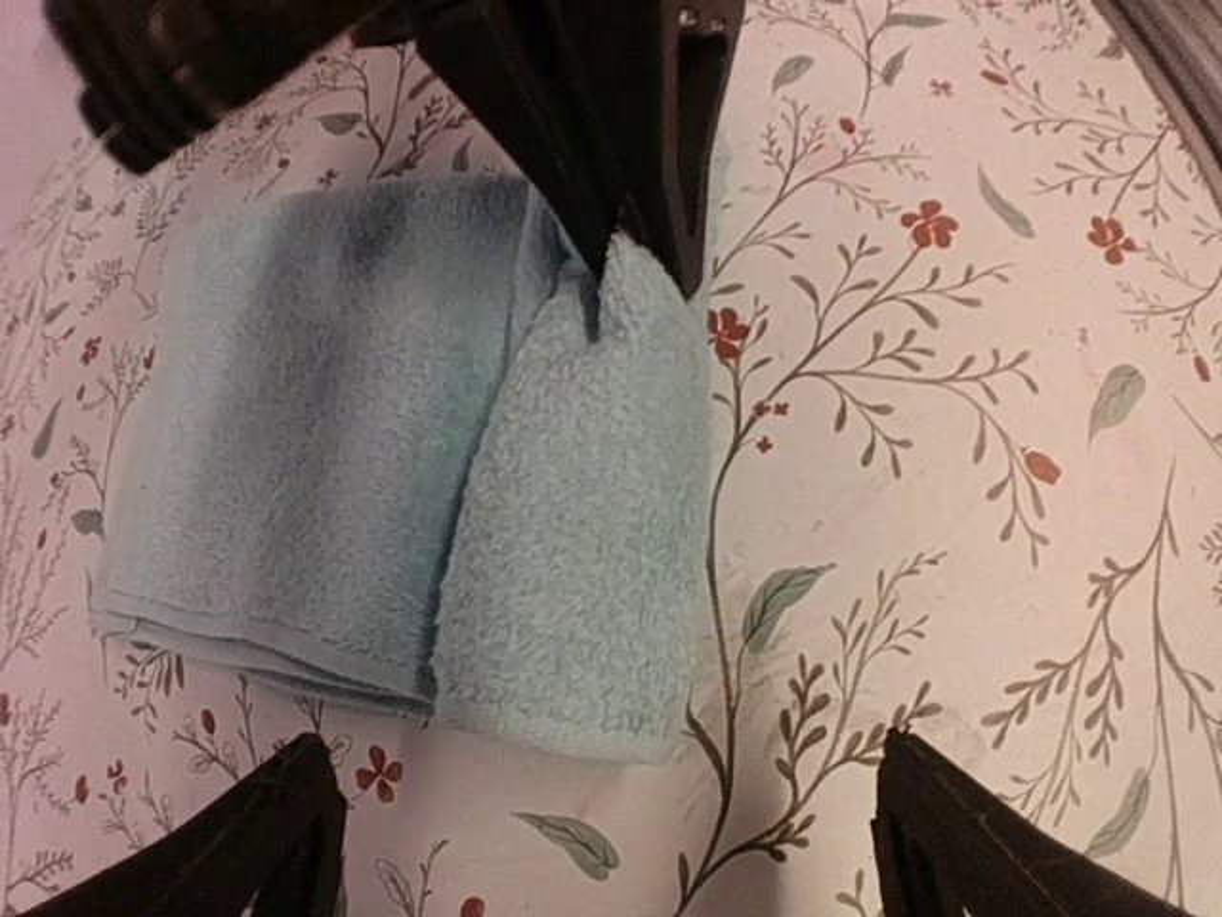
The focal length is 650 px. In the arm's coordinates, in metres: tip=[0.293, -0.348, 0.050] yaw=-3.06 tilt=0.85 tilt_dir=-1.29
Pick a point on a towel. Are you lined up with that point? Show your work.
Towel: pixel (413, 488)
Spot straight below the gripper: (612, 775)
Gap right in the picture ≈ -0.050 m
Gap up in the picture ≈ 0.059 m
Picture right, in the arm's axes = (cos(yaw), sin(yaw)) = (cos(-3.06), sin(-3.06)) = (-0.997, -0.082)
Picture up, in the arm's axes = (-sin(yaw), cos(yaw)) = (0.082, -0.997)
Move = gap right · picture right + gap up · picture up = -0.050 · (-0.997, -0.082) + 0.059 · (0.082, -0.997) = (0.055, -0.055) m
New position = tip + move = (0.293, -0.348) + (0.055, -0.055) = (0.348, -0.403) m
Distance to move = √(0.055² + (-0.055)²) = 0.078 m
Lined up (within 0.02 m)? 0.078 ≥ 0.02, so no
